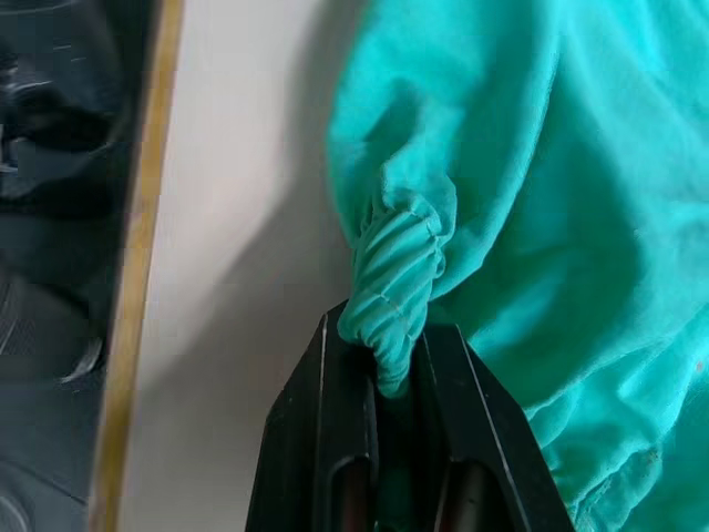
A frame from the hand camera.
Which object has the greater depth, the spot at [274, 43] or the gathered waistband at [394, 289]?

The spot at [274, 43].

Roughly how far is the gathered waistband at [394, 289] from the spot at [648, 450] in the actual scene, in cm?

9.1 cm.

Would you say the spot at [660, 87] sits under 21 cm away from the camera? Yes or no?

Yes.

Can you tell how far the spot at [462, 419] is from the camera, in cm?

6.2 cm.

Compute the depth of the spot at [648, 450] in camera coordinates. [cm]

11.0 cm.

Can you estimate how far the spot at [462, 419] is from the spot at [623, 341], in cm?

5.3 cm.

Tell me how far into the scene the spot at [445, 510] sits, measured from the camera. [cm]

6.1 cm.

